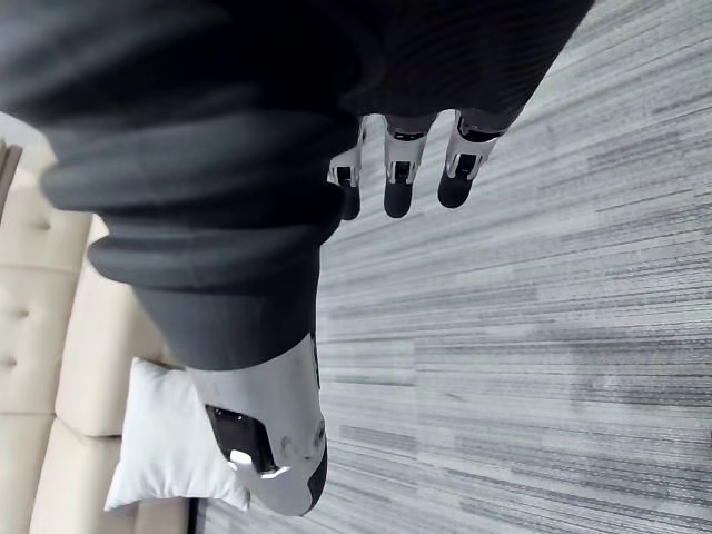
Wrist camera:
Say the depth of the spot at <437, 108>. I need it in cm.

The spot at <437, 108> sits about 8.8cm away.

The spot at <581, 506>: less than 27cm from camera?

no

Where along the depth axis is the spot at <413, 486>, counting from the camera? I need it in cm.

66.8cm from the camera.

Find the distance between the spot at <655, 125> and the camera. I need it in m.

About 0.518m from the camera.

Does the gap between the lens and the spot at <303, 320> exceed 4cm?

yes

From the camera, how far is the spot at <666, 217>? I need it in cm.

Close to 49.0cm.

